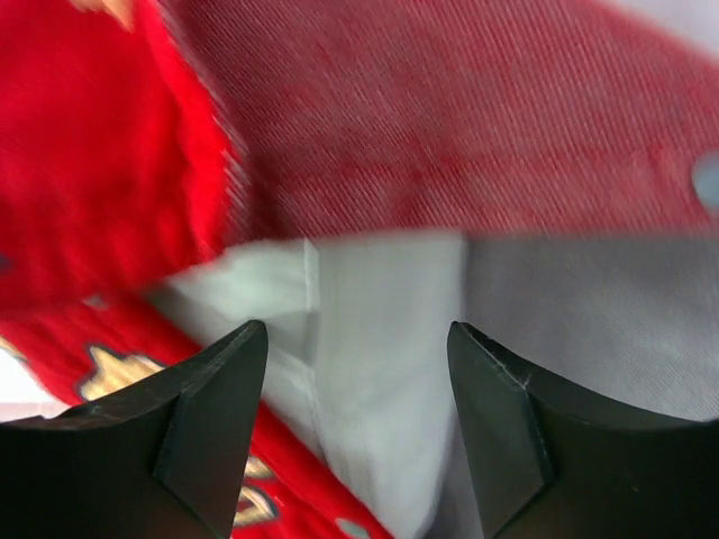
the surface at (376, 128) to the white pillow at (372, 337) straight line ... 3 inches
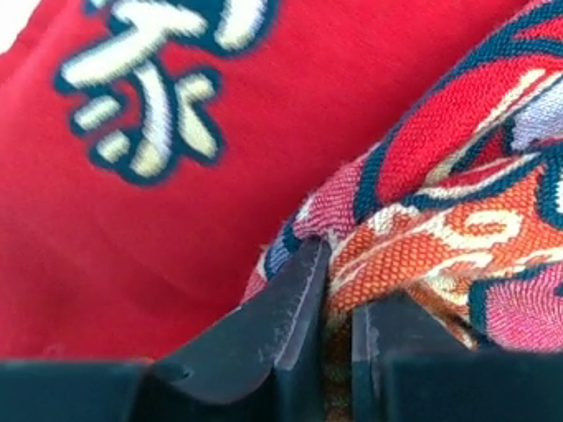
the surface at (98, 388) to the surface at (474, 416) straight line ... 1 inch
